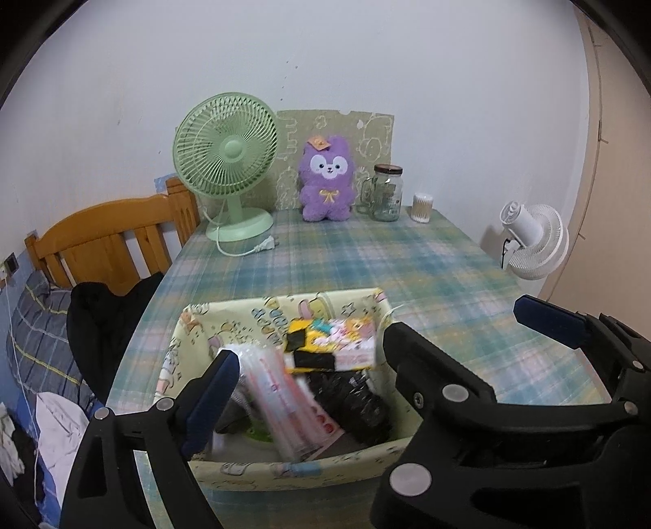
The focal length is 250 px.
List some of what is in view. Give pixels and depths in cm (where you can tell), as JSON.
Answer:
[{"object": "crinkly black bag", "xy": [350, 401], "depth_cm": 18.2}, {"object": "clear sleeve", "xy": [285, 399]}]

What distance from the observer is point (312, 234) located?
0.551m

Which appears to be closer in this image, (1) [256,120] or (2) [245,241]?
(1) [256,120]

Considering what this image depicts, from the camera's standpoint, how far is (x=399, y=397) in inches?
7.09

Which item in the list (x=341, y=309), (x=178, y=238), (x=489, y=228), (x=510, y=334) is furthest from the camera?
(x=489, y=228)

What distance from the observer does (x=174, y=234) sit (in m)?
0.651

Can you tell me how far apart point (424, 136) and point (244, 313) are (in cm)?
69.0

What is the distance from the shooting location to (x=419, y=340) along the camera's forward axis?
0.267 feet

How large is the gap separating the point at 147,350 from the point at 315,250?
0.355 m

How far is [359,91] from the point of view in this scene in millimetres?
507

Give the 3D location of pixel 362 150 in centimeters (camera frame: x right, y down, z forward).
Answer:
(9.5, -36.7, 61.2)

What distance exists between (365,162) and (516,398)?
648mm

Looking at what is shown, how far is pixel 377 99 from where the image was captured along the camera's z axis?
1.723 ft

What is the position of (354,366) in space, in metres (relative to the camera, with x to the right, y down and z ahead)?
(0.021, 0.063, 0.186)

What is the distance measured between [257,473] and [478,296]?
42.0 cm

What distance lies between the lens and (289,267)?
0.446m

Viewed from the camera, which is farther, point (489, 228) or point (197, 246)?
point (489, 228)

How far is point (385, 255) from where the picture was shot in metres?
0.485
